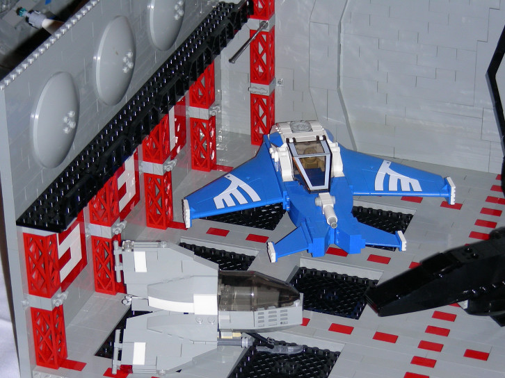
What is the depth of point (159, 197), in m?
1.219
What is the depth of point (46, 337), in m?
1.062
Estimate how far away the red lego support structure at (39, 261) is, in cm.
104.1
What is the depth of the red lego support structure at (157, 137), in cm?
119.8
